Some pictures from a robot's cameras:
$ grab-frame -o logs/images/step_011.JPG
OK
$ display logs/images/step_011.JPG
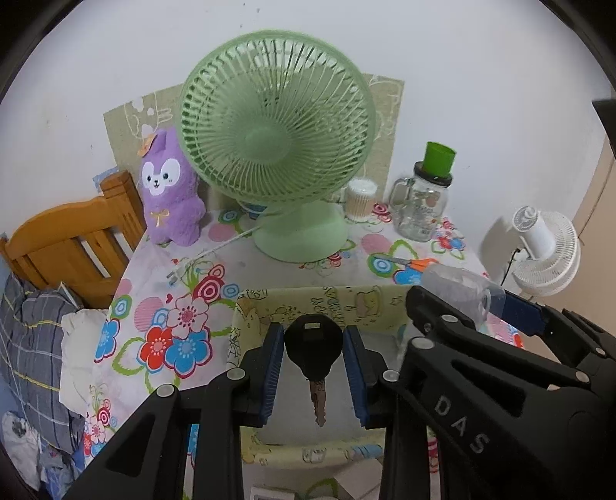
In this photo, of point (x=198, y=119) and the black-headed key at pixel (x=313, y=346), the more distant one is point (x=198, y=119).
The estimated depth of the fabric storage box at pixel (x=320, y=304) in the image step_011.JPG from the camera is 235 mm.
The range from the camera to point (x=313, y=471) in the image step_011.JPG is 184 mm.
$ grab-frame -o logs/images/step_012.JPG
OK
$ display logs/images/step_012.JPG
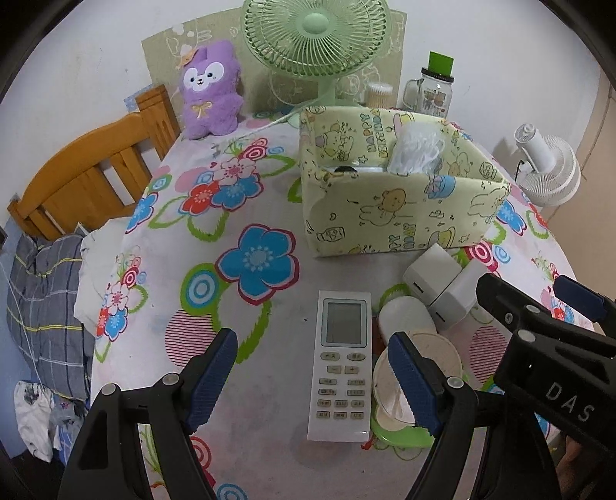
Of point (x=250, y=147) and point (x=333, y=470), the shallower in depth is point (x=333, y=470).
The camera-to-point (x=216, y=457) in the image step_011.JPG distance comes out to 41 mm.
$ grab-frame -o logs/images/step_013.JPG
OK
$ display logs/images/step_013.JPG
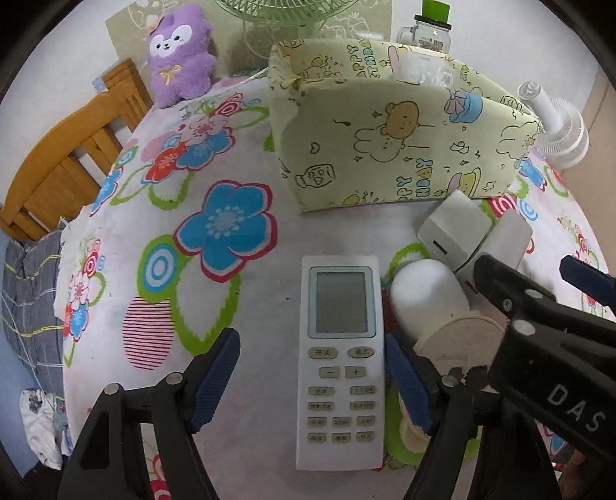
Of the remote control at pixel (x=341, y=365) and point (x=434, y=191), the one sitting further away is point (x=434, y=191).
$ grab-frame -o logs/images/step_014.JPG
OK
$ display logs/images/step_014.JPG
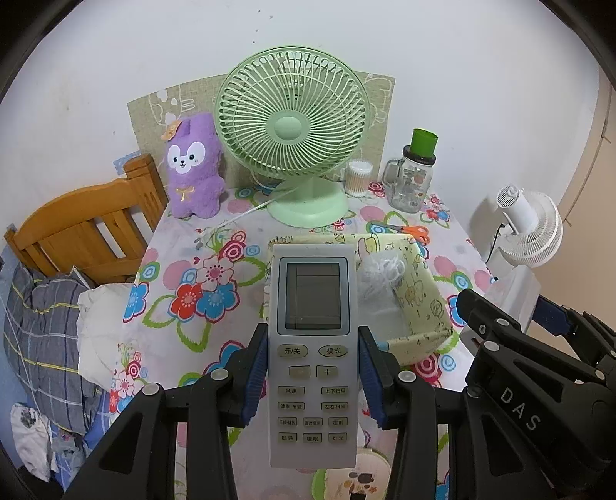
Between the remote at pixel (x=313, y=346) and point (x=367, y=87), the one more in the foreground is the remote at pixel (x=313, y=346).
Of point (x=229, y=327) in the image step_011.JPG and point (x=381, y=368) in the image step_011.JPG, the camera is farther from point (x=229, y=327) in the image step_011.JPG.
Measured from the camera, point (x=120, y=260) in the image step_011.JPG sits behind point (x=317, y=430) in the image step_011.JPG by 293 mm.
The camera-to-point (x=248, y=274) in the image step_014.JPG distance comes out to 380 mm.
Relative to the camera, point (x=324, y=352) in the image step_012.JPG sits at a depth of 168 mm.
